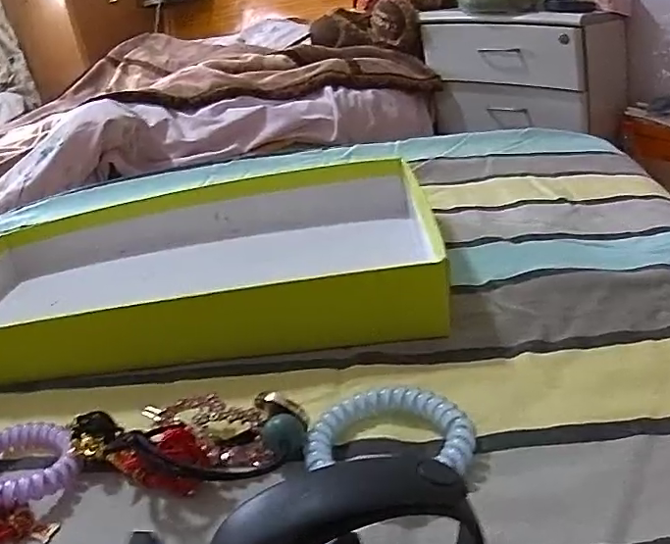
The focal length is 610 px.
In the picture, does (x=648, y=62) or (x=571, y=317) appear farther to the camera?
(x=648, y=62)

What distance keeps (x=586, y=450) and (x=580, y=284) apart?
109 mm

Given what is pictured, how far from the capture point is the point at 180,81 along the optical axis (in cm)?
123.8

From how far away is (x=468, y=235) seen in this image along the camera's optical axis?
336 mm

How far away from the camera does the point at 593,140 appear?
0.483 meters

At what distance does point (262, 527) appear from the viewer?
0.348ft

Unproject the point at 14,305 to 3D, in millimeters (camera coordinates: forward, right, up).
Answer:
(341, -199, -15)

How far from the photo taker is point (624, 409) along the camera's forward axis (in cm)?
19.4

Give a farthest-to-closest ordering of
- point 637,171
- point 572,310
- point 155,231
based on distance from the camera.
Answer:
point 637,171
point 155,231
point 572,310

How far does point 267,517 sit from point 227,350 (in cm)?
14.4

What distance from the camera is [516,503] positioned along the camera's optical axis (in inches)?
6.48

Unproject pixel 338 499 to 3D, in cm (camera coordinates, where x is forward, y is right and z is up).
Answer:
(10.7, 0.1, -4.2)

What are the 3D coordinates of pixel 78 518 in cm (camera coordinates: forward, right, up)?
(17.7, -8.5, -8.1)

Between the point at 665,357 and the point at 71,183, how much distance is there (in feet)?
2.721

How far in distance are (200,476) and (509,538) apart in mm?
91

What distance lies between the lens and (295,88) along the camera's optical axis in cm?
124.7

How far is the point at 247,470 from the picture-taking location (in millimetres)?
182

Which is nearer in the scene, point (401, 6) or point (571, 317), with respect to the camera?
point (571, 317)

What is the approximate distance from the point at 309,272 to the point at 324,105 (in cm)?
96.3

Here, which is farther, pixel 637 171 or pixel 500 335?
pixel 637 171

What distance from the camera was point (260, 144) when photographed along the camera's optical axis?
3.673 feet

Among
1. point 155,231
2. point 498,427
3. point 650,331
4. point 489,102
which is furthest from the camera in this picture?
point 489,102

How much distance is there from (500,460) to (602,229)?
0.191 m
